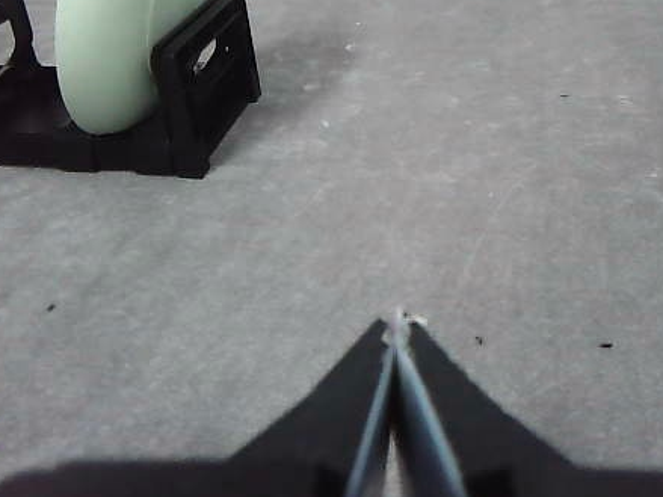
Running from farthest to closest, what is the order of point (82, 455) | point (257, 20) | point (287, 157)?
point (257, 20) → point (287, 157) → point (82, 455)

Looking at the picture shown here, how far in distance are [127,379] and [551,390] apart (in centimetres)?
17.0

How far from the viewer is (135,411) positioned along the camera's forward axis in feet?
0.910

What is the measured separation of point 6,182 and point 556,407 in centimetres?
34.2

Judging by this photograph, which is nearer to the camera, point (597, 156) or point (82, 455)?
point (82, 455)

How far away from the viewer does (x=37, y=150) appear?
430mm

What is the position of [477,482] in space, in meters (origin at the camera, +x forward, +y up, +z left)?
(0.071, -0.024, -0.015)

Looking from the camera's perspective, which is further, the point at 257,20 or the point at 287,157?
the point at 257,20

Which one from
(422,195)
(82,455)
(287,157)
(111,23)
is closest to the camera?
(82,455)

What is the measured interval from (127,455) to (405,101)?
11.95 inches

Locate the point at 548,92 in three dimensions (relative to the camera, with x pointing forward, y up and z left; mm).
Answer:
(465, 110, -154)

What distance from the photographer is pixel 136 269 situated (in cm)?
34.8

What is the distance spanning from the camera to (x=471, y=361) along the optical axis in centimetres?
27.7

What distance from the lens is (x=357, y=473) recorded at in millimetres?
86

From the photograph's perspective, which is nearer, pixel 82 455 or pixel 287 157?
pixel 82 455

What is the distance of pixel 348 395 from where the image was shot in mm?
98

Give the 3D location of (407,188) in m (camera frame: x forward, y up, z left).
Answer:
(0.385, 0.034, -0.043)

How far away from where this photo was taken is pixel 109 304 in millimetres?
329

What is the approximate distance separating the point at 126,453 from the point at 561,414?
0.524 feet

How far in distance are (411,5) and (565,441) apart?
49.6 cm

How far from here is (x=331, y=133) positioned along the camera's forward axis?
445mm

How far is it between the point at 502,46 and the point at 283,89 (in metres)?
0.185

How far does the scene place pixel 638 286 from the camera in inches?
11.88
